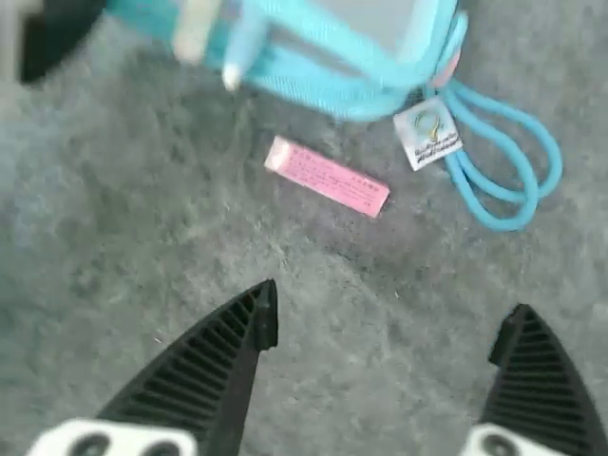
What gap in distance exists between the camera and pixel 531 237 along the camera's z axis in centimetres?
22.3

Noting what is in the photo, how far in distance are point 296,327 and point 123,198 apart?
107mm

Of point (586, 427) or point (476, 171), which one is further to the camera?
point (476, 171)

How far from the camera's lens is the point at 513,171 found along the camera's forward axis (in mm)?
220

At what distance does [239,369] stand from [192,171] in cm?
13.2

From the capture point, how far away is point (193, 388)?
89 mm

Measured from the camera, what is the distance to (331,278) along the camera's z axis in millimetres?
219

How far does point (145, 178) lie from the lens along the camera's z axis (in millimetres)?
211

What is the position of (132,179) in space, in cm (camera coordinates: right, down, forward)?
(-8.1, -2.1, 21.1)

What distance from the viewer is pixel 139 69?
20.9 cm

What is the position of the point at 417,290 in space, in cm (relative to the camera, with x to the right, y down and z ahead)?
(6.0, 3.4, 22.1)

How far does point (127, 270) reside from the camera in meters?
0.213

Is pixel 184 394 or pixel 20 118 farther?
pixel 20 118

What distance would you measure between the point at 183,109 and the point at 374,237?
0.373 feet

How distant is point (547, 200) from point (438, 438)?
5.32 inches

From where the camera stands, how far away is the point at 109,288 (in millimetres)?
213

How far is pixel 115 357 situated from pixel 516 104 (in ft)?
0.780

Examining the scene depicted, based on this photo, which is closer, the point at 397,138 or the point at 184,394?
the point at 184,394

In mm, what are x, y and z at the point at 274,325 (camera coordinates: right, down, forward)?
(-7, 29, 122)

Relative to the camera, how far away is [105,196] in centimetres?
21.1

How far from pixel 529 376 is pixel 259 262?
143 mm
